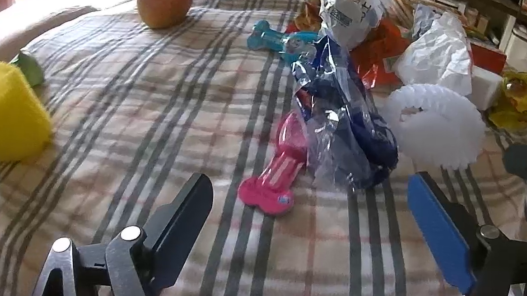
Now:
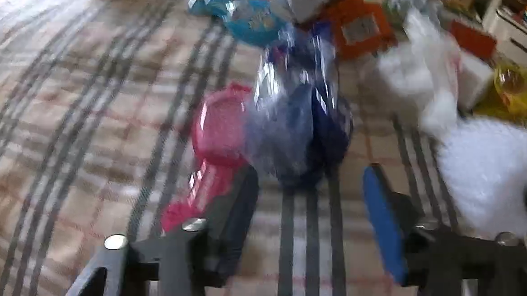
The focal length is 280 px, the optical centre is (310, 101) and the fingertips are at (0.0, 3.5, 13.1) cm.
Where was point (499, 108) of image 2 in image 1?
[509, 109]
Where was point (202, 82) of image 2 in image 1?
[272, 101]
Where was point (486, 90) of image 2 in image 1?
[495, 95]
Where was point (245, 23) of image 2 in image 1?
[299, 55]
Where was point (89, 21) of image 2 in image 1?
[157, 53]
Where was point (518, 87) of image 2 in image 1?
[524, 91]
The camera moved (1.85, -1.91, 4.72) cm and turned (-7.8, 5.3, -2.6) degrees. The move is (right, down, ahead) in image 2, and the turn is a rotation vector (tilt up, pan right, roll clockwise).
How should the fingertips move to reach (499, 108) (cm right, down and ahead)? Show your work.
Match in image 1: (509, 109)
Lens distortion: too large to triangulate
Estimated depth ≈ 20.7 cm
Right of the camera ≈ 16.8 cm
Down from the camera ≈ 0.6 cm
From the fingertips = (right, down, depth) - fingertips = (16.8, 0.6, 20.7) - (0.0, 3.5, 13.1) = (16.8, -2.9, 7.6) cm
Would closing now pinch that exact spot? no
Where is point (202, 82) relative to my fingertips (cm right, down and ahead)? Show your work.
Match in image 1: (272, 101)
Lens distortion: too large to triangulate
Estimated depth ≈ 16.5 cm
Right of the camera ≈ -6.8 cm
Down from the camera ≈ -1.2 cm
From the fingertips = (right, down, depth) - fingertips = (-6.8, -1.2, 16.5) - (0.0, 3.5, 13.1) = (-6.8, -4.7, 3.4) cm
Would closing now pinch that exact spot? no
